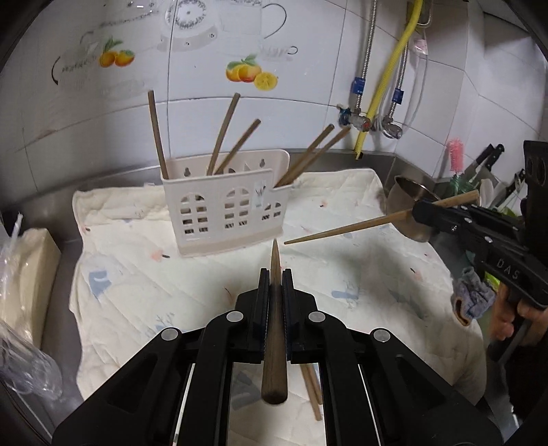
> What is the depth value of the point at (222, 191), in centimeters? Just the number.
26.9
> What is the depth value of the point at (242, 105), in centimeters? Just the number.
34.5
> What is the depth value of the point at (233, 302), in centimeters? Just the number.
27.3
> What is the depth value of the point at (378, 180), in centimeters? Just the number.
58.1
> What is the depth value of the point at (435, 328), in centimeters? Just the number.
25.2
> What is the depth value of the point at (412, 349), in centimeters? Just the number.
22.7
